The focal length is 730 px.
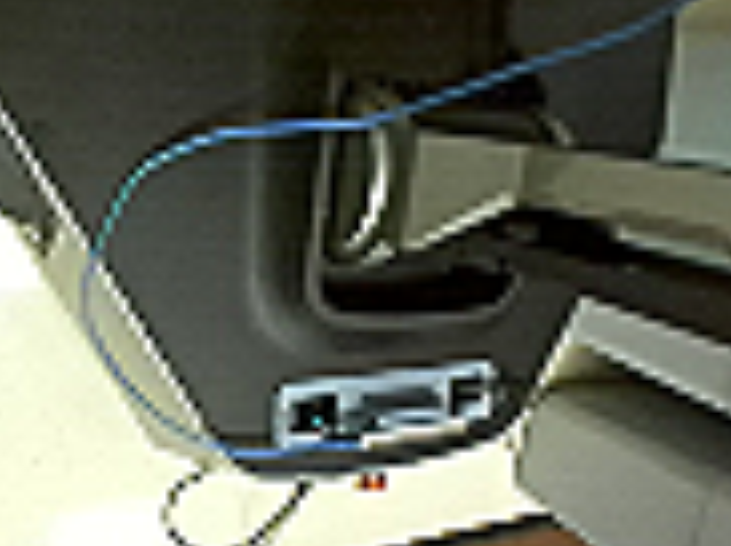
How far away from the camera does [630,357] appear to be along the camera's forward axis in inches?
42.28

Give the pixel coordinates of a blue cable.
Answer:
[140, 164]

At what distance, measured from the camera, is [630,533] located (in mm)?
1084

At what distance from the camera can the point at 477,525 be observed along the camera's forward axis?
128.7cm

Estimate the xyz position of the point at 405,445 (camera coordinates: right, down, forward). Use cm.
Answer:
(3.4, 14.8, 62.1)

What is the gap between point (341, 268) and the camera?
60.5cm

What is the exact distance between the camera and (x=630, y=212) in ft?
1.065

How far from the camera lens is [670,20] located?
72.9cm

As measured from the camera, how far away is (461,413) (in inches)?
26.13

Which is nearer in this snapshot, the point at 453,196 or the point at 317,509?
the point at 453,196

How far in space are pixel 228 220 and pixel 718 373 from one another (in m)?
0.736

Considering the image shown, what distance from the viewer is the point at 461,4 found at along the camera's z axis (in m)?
0.625

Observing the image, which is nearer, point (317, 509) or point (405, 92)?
point (405, 92)

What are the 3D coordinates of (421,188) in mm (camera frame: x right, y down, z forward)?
(34, -52, 451)

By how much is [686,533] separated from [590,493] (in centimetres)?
16.7

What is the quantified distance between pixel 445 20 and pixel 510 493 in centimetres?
93.9

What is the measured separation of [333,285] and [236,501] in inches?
20.09

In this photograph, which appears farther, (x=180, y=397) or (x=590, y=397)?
(x=590, y=397)
